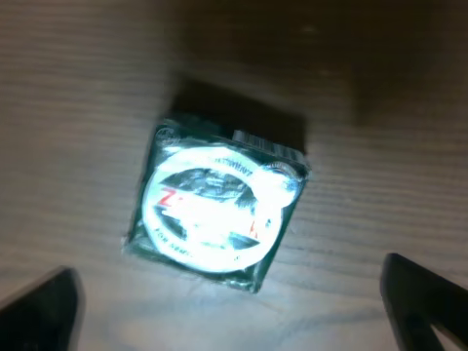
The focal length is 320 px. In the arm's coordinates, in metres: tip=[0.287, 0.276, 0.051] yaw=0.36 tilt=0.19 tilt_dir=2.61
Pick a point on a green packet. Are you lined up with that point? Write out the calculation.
Green packet: at (224, 178)
Going straight down, the gripper lands at: (233, 241)
Gap right in the image: about -0.003 m
Gap up in the image: about 0.026 m
Image right, in the arm's axes = (cos(yaw), sin(yaw)) = (cos(0.36), sin(0.36)) = (0.936, 0.352)
Image up, in the arm's axes = (-sin(yaw), cos(yaw)) = (-0.352, 0.936)
Move = gap right * image right + gap up * image up = -0.003 * (0.936, 0.352) + 0.026 * (-0.352, 0.936) = (-0.012, 0.023) m
Target = tip + move = (0.287, 0.276) + (-0.012, 0.023) = (0.275, 0.299) m
Length of the move = sqrt((-0.012)^2 + 0.023^2) = 0.026 m
Lined up (within 0.02 m)? 0.026 >= 0.02, so no
